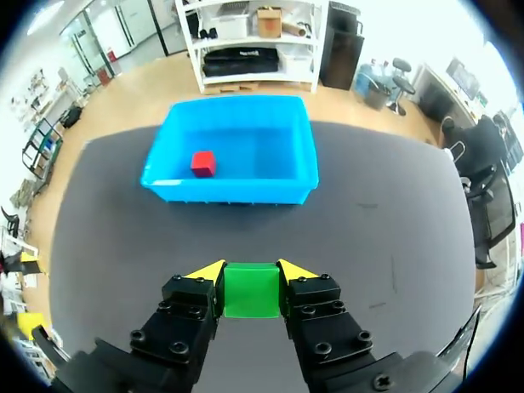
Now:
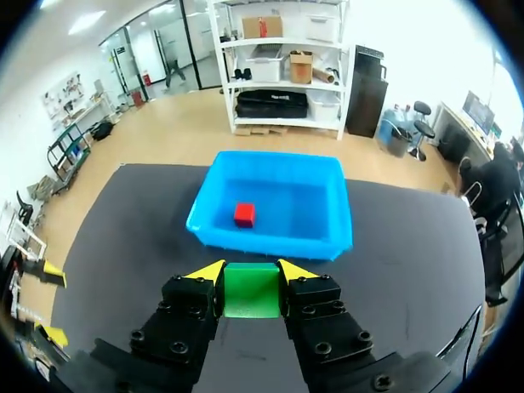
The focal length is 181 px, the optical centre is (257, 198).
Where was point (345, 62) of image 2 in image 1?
[318, 16]
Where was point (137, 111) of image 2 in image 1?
[104, 89]
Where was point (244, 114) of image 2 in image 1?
[212, 73]
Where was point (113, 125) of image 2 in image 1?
[82, 109]
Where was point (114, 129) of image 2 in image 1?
[83, 113]
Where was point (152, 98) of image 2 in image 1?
[118, 73]
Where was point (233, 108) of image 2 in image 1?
[200, 69]
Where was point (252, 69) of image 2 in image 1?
[217, 28]
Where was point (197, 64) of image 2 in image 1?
[162, 31]
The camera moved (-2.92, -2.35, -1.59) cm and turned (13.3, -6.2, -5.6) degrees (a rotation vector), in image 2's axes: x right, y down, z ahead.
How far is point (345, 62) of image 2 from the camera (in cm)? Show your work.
Match in image 1: (318, 16)
Lens distortion: too large to triangulate
Depth by eye ≈ 120.7 cm
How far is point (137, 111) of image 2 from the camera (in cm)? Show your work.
Match in image 1: (104, 89)
Lens distortion: too large to triangulate
Depth by eye ≈ 291.4 cm
